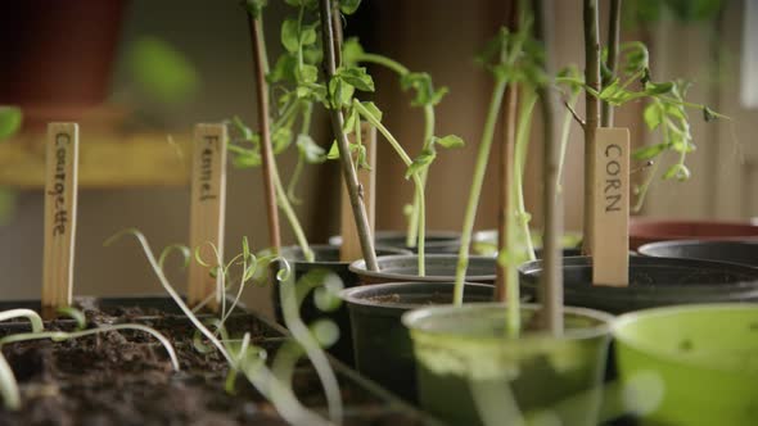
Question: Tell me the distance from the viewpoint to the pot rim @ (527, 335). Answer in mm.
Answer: 582mm

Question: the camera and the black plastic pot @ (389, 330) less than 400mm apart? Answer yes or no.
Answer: no

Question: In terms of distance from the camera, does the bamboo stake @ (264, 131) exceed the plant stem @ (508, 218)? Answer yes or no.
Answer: yes

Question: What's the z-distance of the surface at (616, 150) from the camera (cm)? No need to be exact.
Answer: 68cm

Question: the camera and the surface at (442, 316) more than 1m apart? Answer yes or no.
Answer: no

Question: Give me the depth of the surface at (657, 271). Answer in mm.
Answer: 717mm

